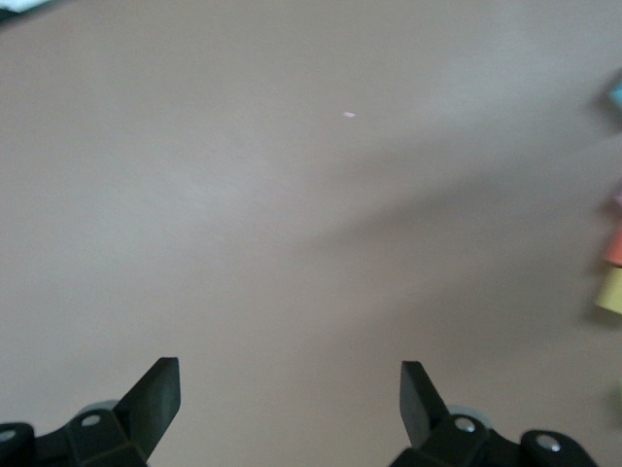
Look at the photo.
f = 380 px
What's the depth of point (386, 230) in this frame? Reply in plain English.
Its depth is about 51.2 cm.
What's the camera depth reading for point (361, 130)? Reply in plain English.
It's roughly 49.2 cm from the lens.
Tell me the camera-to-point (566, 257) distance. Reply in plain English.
Maybe 52.3 cm.
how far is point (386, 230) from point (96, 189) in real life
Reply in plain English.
Roughly 39.0 cm.
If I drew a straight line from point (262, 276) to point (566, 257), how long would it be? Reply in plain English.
Close to 42.4 cm.
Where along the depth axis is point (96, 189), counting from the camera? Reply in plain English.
Approximately 49.6 cm.
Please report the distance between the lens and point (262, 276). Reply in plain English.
It's 51.9 cm away.
